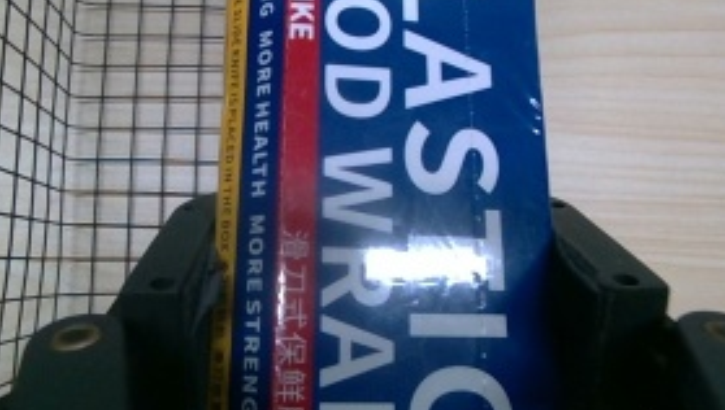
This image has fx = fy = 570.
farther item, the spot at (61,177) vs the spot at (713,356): the spot at (61,177)
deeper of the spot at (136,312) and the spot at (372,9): the spot at (372,9)
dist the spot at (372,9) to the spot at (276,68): 1.9 cm
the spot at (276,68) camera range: 8.7 cm
